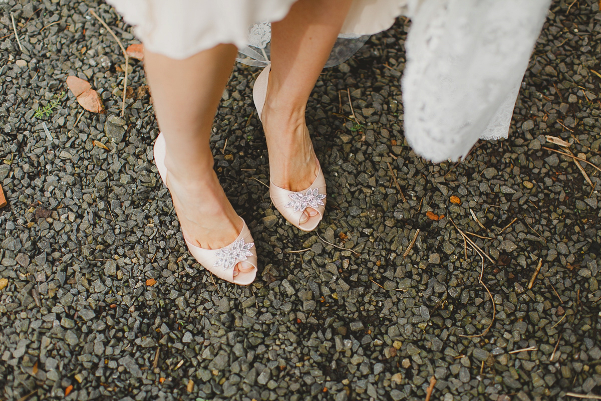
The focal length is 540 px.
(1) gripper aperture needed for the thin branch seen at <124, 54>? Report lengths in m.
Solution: ~0.006m
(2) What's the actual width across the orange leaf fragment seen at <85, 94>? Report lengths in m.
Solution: ~0.030m
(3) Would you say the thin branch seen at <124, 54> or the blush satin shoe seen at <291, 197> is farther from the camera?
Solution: the thin branch
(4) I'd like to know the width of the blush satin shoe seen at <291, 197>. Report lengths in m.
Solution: ~0.073m
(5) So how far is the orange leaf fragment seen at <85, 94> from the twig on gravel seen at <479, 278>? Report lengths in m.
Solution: ~0.621m
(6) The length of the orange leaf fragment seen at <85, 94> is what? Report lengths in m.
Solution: ~0.076m
